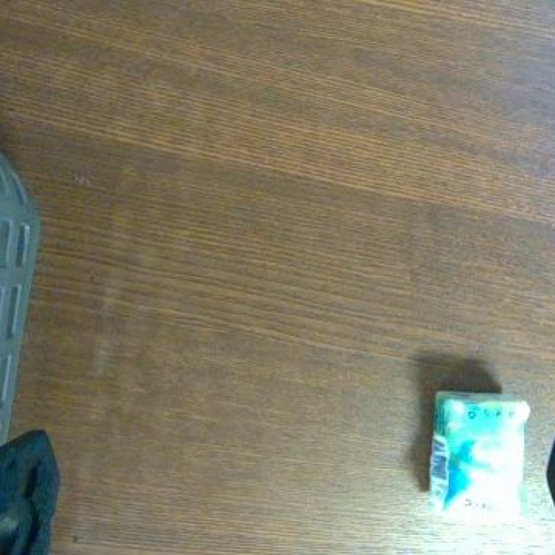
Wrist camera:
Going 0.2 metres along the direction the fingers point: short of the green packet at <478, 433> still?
no
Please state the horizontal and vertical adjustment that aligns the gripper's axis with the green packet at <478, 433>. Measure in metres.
right 0.103, then down 0.143
